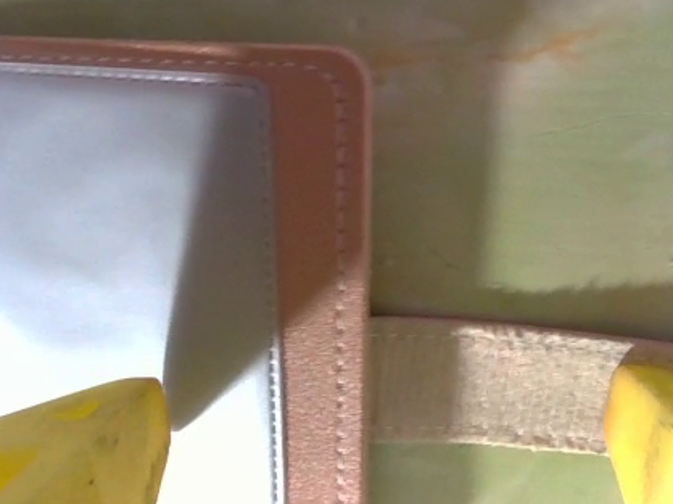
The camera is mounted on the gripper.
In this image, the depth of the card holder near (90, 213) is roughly 0.092 m.
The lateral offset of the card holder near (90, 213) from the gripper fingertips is 0.044 m to the left.
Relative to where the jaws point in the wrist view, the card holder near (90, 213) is 0.026 m up.
